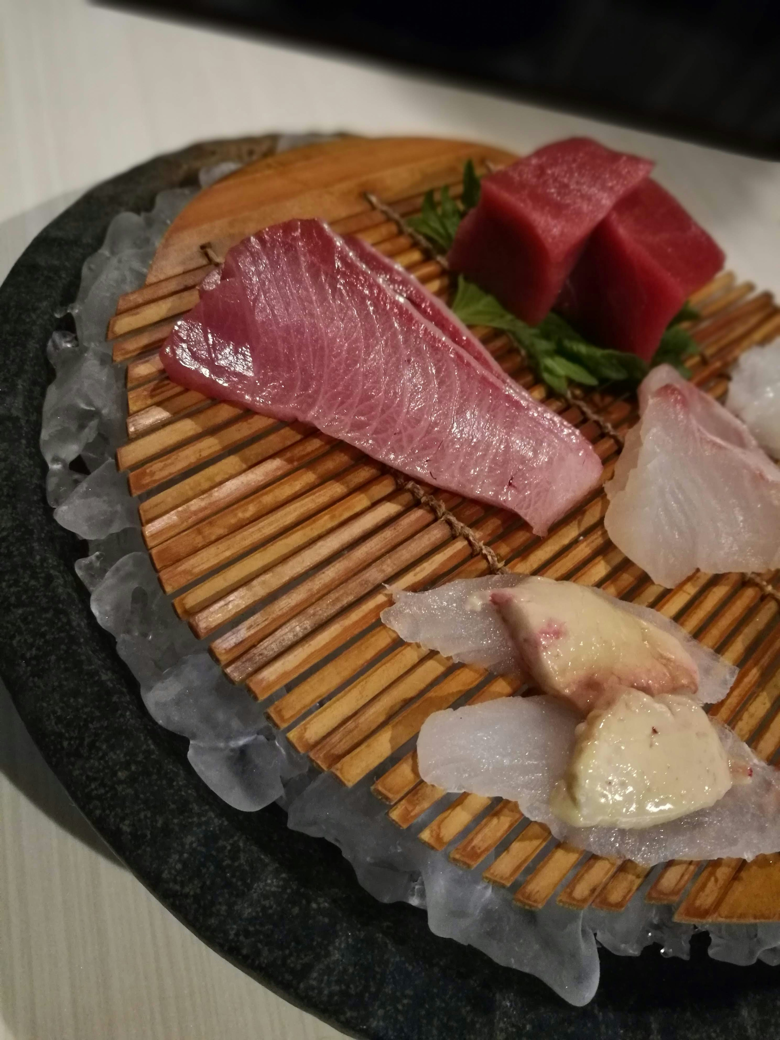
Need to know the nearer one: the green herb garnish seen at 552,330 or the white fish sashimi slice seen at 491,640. The white fish sashimi slice
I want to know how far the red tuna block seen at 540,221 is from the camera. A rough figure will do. Roughly 21 cm
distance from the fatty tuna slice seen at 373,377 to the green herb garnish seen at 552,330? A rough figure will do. Roughly 6 cm
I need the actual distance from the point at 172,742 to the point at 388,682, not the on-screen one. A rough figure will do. Roughly 4 cm
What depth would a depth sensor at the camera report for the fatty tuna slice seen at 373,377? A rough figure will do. Roughly 19 cm
